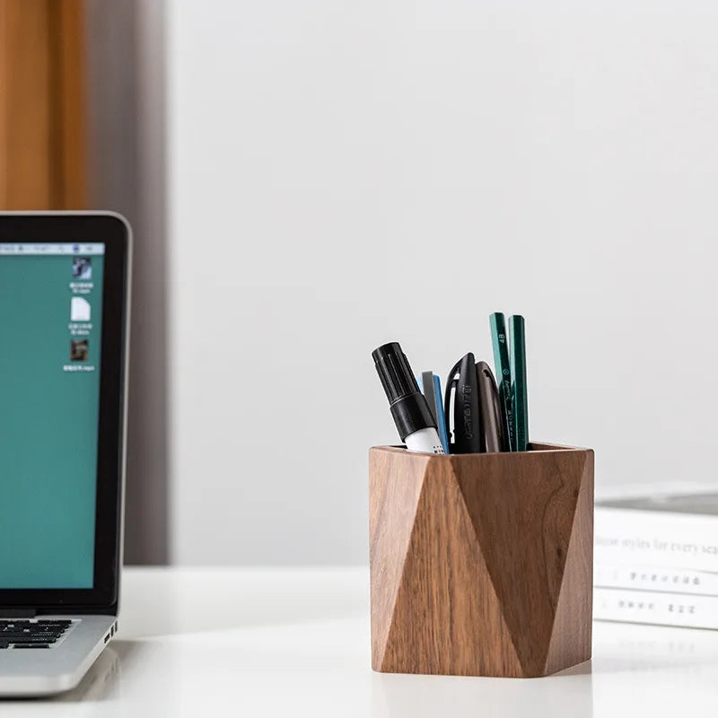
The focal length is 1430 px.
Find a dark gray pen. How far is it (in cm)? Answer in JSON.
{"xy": [490, 411], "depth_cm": 61.4}
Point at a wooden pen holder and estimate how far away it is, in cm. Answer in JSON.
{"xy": [480, 562], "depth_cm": 58.6}
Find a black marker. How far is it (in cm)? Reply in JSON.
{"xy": [407, 400], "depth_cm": 61.5}
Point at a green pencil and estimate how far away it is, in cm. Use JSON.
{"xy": [518, 380], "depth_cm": 62.0}
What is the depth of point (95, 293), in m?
0.691
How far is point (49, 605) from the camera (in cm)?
66.7
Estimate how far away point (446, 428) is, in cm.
62.0
